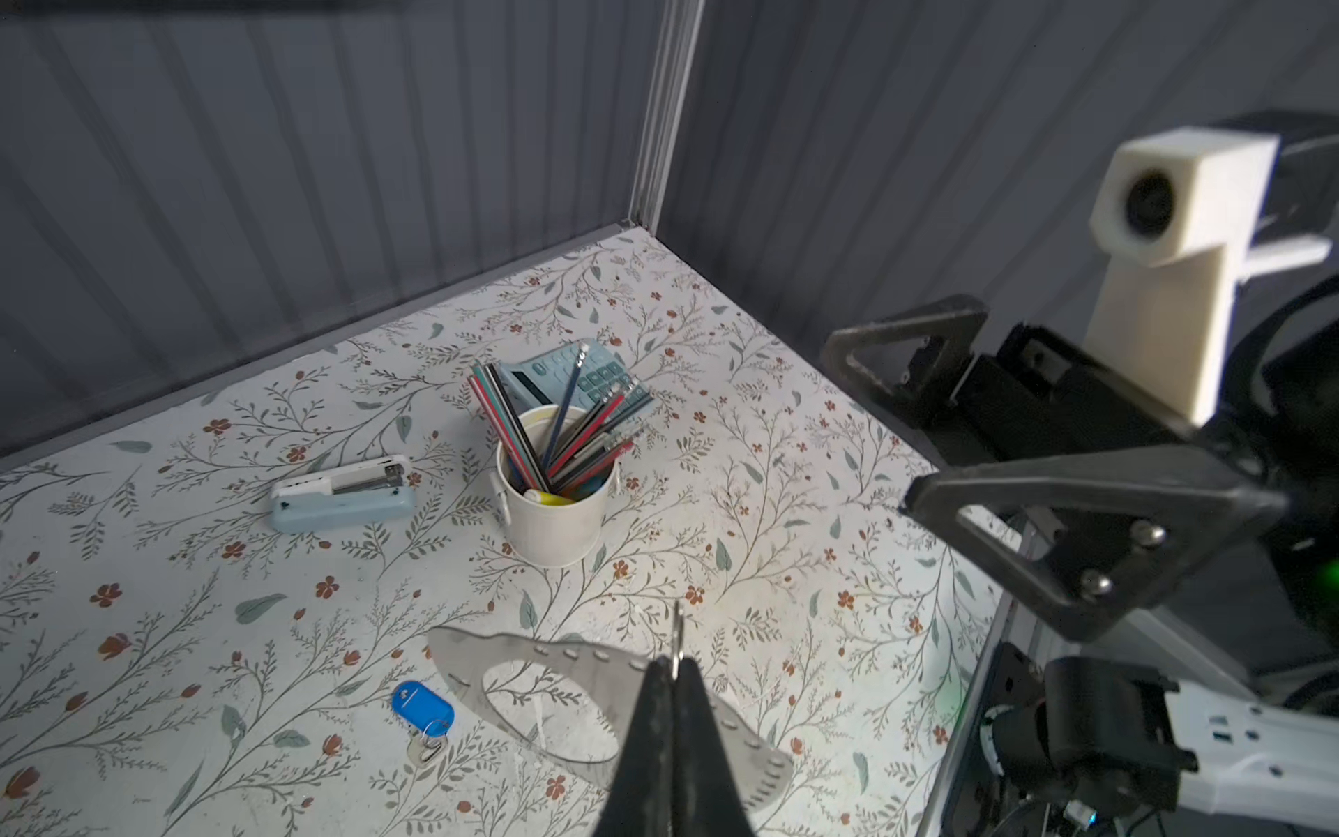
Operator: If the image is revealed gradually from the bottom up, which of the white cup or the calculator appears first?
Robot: the white cup
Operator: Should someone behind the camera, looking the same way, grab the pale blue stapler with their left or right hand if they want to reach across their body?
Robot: right
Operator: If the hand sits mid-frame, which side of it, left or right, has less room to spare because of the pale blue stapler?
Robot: left
